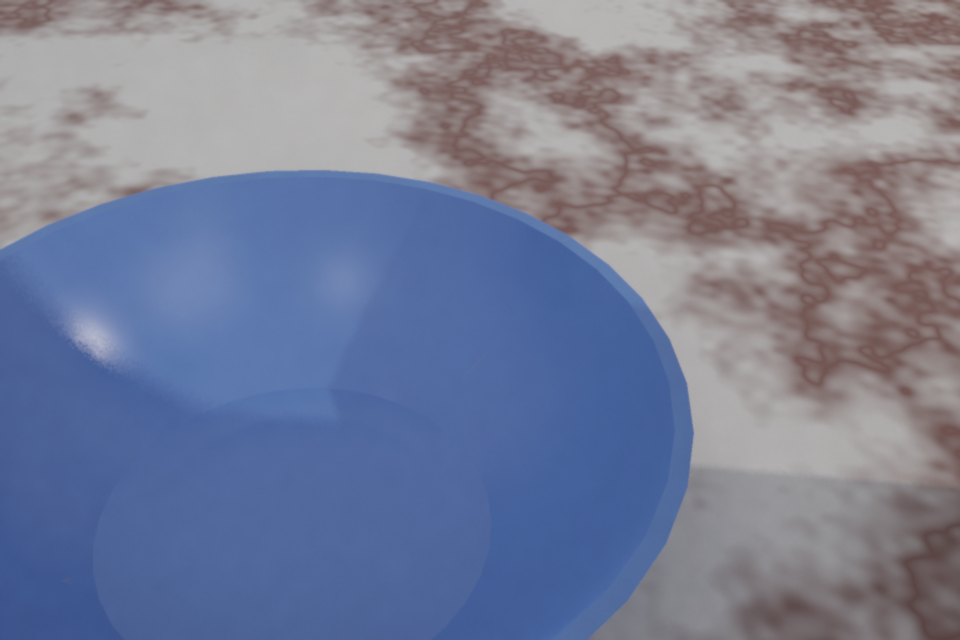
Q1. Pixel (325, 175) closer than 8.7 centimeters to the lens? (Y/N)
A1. N

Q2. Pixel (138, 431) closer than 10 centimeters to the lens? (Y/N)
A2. N

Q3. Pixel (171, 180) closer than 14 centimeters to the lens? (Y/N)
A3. N

